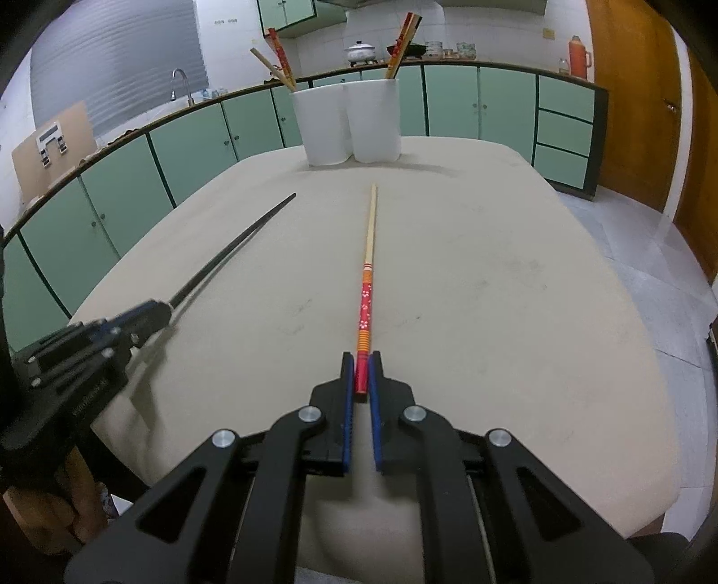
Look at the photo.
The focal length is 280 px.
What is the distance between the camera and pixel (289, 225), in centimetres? 25.1 cm
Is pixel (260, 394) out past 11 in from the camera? nope
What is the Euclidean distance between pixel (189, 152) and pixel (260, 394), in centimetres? 164.8 cm
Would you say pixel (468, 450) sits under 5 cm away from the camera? nope
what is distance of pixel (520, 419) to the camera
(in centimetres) 9.9 cm
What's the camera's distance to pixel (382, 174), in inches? 12.7 in
